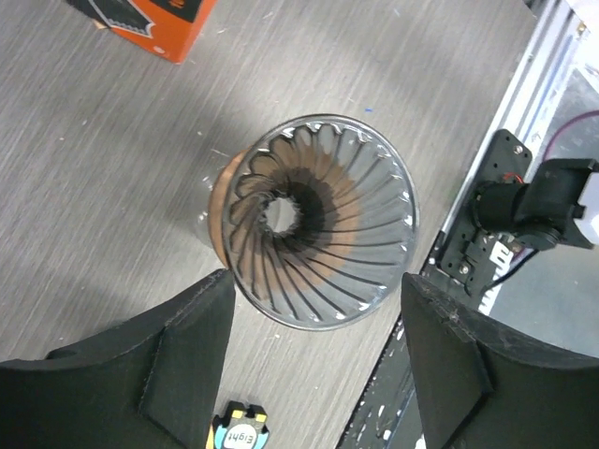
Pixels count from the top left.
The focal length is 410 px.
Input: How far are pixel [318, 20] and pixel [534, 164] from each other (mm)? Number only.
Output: 351
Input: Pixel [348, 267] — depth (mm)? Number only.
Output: 237
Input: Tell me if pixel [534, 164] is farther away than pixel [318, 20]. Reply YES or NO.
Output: YES
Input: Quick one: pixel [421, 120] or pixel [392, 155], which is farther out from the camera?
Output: pixel [421, 120]
